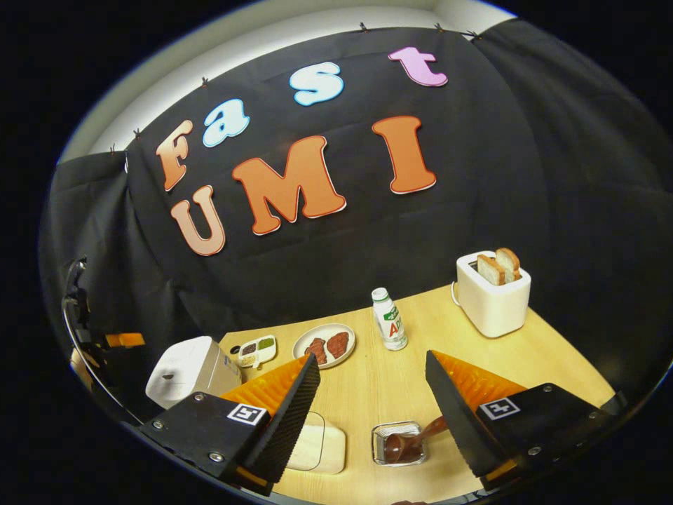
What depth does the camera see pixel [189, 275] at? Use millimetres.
1011 mm.

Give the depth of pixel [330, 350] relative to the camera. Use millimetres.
579 mm.

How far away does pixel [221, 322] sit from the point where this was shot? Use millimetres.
1114 mm.

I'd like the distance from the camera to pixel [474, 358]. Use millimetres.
359 mm.

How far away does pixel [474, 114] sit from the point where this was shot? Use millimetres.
596 mm.

